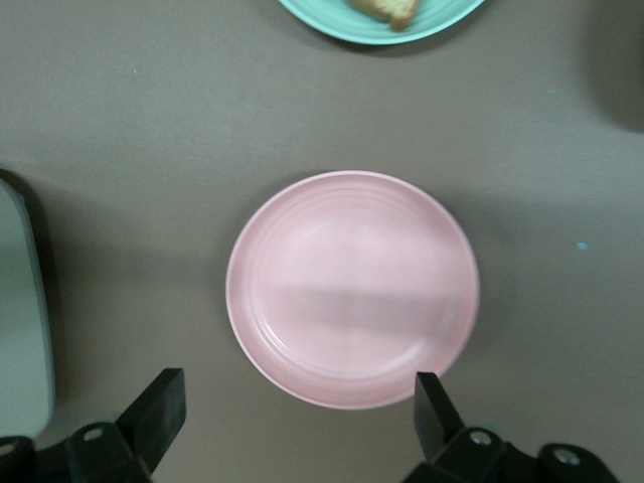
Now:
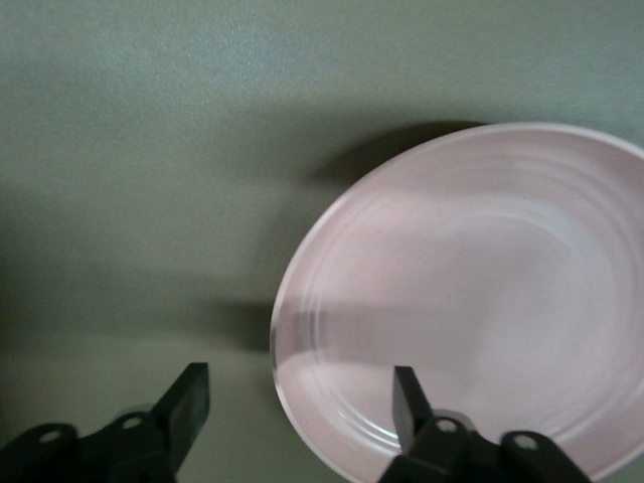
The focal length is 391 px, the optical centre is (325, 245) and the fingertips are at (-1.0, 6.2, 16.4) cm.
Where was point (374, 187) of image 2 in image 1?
[280, 205]
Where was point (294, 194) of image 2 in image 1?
[242, 208]
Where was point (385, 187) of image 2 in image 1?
[287, 205]
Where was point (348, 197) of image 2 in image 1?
[263, 211]
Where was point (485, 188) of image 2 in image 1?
[346, 206]
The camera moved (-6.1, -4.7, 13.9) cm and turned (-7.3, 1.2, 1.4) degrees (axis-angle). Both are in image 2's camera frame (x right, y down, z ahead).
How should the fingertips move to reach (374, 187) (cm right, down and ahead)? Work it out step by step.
In image 1: (280, 205)
Lens distortion: small
Corrected for the turn = (280, 205) rotated by (7.3, -1.2, -1.4) degrees = (269, 155)
Disparity in x = 269 - 374 = -105 px
Pixels from centre = 269 - 325 = -56 px
Depth = (focal length · move right - pixels from centre · move ahead) / disparity = (391 · (-6.1) - (-56) · 13.9) / (-105) = (-2385.1 - (-778.4)) / (-105) = -1606.7 / (-105) = 15.3 cm
Right of the camera = (x - centre x) · depth / focal length = (374 - 325) · 15.3 / 391 = 1.9 cm
Down from the camera = (y - centre y) · depth / focal length = (187 - 245) · 15.3 / 391 = -2.3 cm
Offset = (right, down, depth) - fingertips = (1.9, -2.3, 15.3) - (-1.0, 6.2, 16.4) = (2.9, -8.5, -1.1) cm
Is that point where the fingertips would close? no
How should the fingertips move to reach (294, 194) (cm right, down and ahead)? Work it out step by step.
In image 1: (242, 208)
Lens distortion: small
Corrected for the turn = (242, 208) rotated by (7.3, -1.2, -1.4) degrees = (230, 159)
Disparity in x = 230 - 294 = -64 px
Pixels from centre = 230 - 325 = -95 px
Depth = (focal length · move right - pixels from centre · move ahead) / disparity = (391 · (-6.1) - (-95) · 13.9) / (-64) = (-2385.1 - (-1320.5)) / (-64) = -1064.6 / (-64) = 16.6 cm
Right of the camera = (x - centre x) · depth / focal length = (294 - 325) · 16.6 / 391 = -1.3 cm
Down from the camera = (y - centre y) · depth / focal length = (194 - 245) · 16.6 / 391 = -2.2 cm
Offset = (right, down, depth) - fingertips = (-1.3, -2.2, 16.6) - (-1.0, 6.2, 16.4) = (-0.3, -8.4, 0.2) cm
Is that point where the fingertips would close? no
